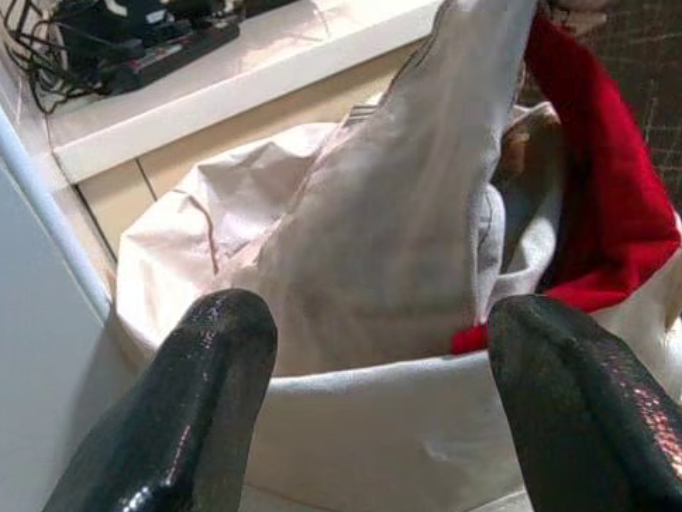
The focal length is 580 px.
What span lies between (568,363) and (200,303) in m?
0.055

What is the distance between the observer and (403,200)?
10.47 inches

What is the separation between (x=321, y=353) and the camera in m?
0.301

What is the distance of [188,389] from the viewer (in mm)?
67

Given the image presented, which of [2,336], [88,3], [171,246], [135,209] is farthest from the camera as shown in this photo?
[88,3]

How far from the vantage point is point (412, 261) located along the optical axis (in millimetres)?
257

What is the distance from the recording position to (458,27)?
0.260m

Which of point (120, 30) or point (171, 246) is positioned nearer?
point (171, 246)

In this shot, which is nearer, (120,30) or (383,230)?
(383,230)

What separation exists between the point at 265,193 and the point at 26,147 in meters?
0.275

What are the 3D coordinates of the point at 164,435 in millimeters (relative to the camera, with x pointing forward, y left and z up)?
(61, 19, -20)

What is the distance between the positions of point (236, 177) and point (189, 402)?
1.599 ft

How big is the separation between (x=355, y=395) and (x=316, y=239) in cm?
9.0

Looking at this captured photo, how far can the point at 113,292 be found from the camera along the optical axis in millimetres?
368

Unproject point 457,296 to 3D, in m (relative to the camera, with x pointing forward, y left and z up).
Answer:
(0.244, -0.050, -0.018)

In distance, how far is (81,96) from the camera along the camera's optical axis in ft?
2.452

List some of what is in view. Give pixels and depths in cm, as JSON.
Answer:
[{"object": "bag", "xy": [368, 442], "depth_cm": 25.7}]

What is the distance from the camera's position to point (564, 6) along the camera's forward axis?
267 mm
